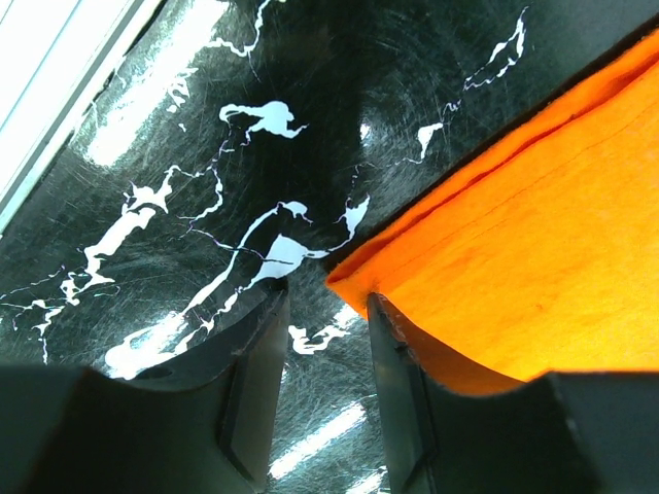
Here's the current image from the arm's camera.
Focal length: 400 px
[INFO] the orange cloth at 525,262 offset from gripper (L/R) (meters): right by 0.076
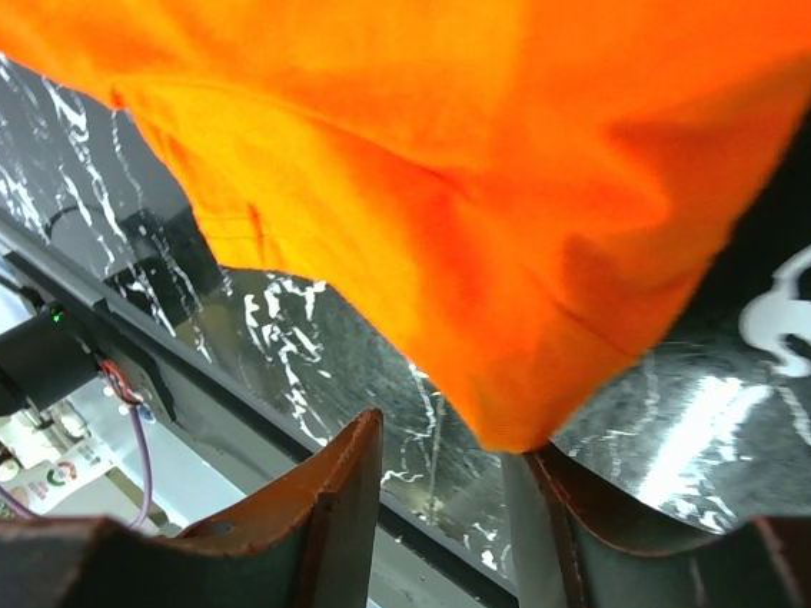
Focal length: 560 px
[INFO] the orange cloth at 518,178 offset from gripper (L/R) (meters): right by 0.016
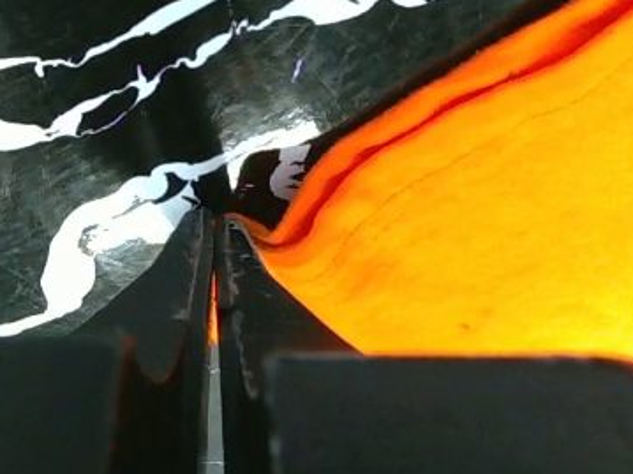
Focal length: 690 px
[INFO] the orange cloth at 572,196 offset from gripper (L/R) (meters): right by 0.081
